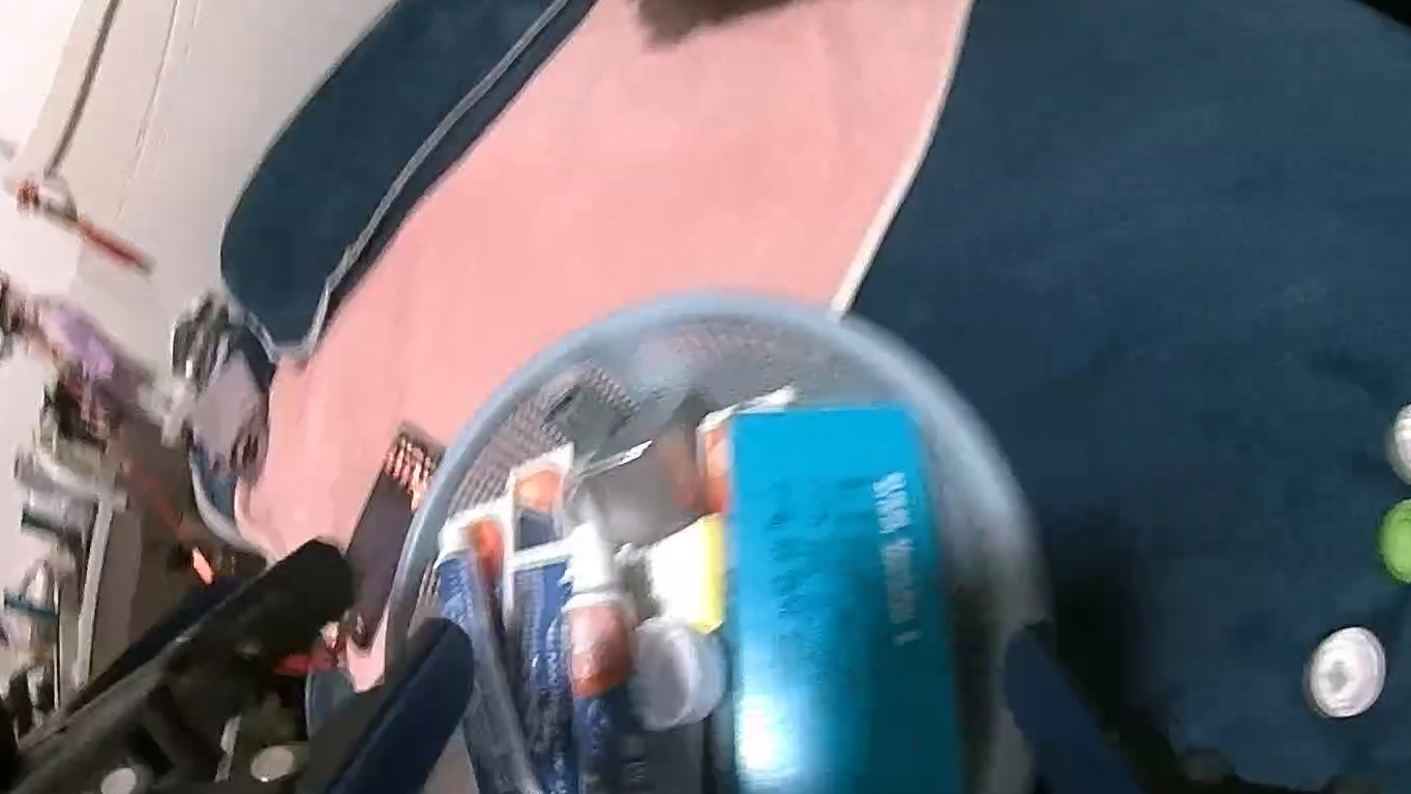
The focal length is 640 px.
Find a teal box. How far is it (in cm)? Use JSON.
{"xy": [839, 636], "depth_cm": 15.6}
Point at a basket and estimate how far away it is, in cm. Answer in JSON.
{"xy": [724, 346], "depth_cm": 23.8}
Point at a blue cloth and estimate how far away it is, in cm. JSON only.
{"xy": [1206, 219], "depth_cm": 21.6}
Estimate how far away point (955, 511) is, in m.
0.17
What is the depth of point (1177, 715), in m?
0.17
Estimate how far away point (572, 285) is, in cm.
39.1
